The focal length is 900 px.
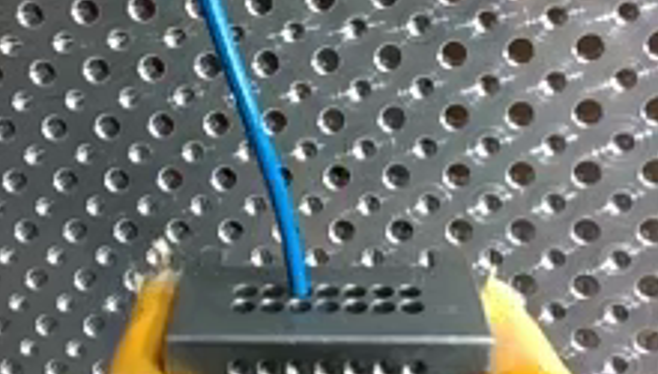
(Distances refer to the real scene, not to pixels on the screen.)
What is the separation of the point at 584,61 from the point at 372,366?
18.7 centimetres

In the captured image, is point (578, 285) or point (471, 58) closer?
point (471, 58)

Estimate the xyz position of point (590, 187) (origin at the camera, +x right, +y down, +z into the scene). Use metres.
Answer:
(0.083, 0.000, 0.287)

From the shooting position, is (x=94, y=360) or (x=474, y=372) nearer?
(x=474, y=372)

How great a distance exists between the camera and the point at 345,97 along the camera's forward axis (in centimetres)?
29.1

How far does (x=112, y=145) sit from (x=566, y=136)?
0.503 ft

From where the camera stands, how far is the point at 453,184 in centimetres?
29.7

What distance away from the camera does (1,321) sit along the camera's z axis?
35.7 cm

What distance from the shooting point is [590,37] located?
274 mm

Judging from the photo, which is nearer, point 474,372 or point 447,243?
point 474,372

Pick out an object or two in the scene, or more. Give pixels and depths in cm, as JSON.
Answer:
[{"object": "grey connector", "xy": [330, 315], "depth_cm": 11.4}]

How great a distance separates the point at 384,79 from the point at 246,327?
184mm

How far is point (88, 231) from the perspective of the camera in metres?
0.329

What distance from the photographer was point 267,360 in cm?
11.2

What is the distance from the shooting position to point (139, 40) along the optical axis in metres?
0.298

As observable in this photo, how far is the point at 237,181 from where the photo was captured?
0.310m

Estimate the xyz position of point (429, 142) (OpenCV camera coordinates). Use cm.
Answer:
(3.3, -1.5, 29.6)
